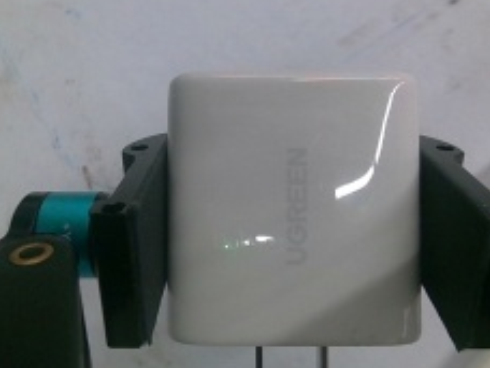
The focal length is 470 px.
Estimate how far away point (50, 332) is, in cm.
5.7
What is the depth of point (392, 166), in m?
0.09
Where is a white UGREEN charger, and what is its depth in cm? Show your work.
Location: (293, 149)
Edges: (294, 78), (294, 345)
Size in the image = 345 - 78 = 267 px
True size ≈ 5.0 cm
Depth = focal length · true size / size in the image = 470 · 5.0 / 267 = 8.8 cm
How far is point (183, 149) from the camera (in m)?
0.09
